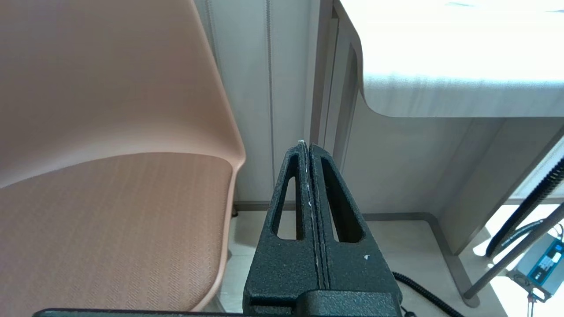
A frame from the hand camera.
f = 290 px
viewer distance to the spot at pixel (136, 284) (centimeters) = 41.8
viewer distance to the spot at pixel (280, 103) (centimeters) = 74.1
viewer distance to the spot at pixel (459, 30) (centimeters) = 26.5
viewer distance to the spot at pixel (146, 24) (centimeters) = 45.2
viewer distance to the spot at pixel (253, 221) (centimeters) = 105.2
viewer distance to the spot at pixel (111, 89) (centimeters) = 52.1
